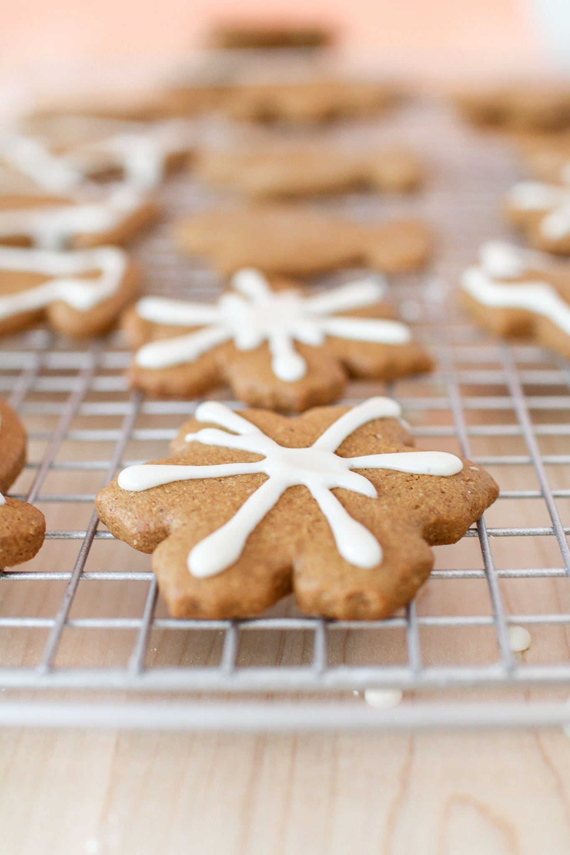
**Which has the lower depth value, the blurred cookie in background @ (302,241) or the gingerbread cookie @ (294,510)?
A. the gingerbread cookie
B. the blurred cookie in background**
A. the gingerbread cookie

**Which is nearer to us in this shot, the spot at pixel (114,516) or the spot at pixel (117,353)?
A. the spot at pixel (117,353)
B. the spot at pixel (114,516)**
B. the spot at pixel (114,516)

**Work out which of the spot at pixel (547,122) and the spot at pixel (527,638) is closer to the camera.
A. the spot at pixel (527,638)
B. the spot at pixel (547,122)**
A. the spot at pixel (527,638)

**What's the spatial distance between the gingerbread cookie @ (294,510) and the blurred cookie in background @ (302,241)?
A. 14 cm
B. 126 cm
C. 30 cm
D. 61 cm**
A. 14 cm

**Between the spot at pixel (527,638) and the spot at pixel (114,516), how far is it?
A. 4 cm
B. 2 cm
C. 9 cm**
C. 9 cm

